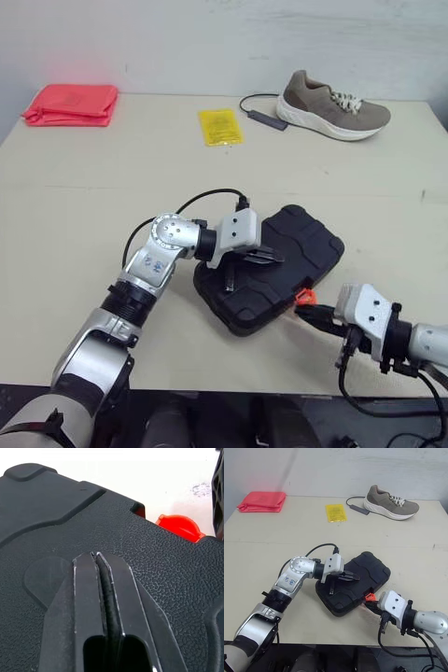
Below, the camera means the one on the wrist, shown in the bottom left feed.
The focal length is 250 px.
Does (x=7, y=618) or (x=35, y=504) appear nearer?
(x=7, y=618)

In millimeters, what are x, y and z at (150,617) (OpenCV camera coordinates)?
(9, 14, 63)

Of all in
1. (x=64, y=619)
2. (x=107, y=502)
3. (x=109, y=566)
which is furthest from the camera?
(x=107, y=502)

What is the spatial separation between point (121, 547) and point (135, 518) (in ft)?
0.072

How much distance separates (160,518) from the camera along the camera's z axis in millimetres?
159

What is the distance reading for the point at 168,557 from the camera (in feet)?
0.383

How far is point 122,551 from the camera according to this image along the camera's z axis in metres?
0.122

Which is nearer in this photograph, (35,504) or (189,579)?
(189,579)

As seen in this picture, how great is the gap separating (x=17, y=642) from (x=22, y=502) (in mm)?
93

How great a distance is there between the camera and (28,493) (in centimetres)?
16.0

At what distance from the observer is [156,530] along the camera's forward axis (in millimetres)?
128

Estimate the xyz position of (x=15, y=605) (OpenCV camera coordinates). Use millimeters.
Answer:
(-43, 20, 105)

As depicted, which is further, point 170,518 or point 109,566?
point 170,518

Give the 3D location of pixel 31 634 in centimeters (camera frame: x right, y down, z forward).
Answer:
(-3.2, 3.0, 9.5)

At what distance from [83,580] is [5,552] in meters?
0.073

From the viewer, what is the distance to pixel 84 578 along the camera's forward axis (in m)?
0.071

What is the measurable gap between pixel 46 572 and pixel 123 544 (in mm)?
40

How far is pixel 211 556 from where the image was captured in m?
0.114

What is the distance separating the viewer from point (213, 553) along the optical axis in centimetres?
11.5

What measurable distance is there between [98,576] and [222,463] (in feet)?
0.308

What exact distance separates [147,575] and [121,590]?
0.148ft

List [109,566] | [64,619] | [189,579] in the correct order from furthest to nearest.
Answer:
[189,579] → [109,566] → [64,619]

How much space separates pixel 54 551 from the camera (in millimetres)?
124
